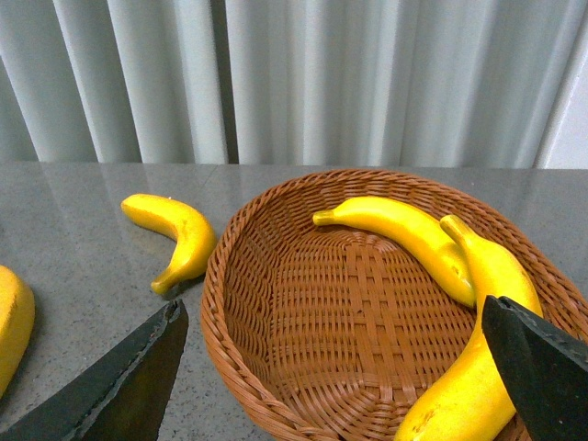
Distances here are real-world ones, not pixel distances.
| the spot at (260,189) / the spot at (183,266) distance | 9.0 inches |
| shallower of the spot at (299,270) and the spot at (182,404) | the spot at (182,404) |
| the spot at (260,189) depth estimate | 21.4 inches |
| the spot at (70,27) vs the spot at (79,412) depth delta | 18.7 inches |
